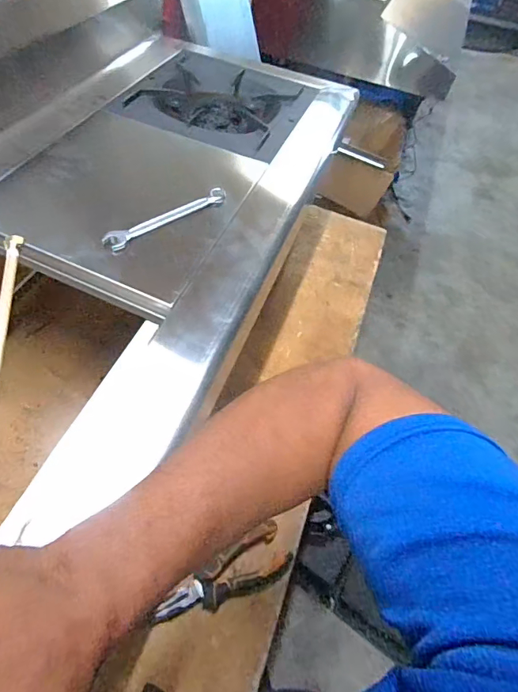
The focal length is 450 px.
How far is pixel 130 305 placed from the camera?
0.468 meters

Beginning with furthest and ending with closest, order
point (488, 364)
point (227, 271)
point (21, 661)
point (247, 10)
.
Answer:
point (488, 364) → point (247, 10) → point (227, 271) → point (21, 661)

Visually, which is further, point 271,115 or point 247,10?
point 247,10

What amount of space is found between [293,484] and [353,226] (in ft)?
2.940

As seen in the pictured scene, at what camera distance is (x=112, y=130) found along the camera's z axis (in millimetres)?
635

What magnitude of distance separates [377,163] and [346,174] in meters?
0.109

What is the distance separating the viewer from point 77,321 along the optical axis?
74.4 centimetres

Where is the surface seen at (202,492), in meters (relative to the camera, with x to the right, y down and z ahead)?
(-0.035, 0.083, 0.279)

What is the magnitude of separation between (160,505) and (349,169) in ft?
5.161

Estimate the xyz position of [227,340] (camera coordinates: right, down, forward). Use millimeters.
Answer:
(-35, -9, 472)

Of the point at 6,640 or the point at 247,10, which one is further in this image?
the point at 247,10

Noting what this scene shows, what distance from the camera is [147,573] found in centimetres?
25.3

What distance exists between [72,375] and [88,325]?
87mm

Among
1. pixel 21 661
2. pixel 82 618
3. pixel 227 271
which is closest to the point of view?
pixel 21 661

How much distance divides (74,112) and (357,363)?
58.3 centimetres

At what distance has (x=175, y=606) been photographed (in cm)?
57.8

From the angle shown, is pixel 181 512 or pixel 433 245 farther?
pixel 433 245

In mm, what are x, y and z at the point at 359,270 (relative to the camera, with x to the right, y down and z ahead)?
(209, -170, 982)

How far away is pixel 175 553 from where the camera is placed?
0.262 m

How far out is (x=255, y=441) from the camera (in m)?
0.302

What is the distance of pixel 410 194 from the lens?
2521 mm

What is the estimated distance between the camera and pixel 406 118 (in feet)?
6.036

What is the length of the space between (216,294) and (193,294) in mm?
25
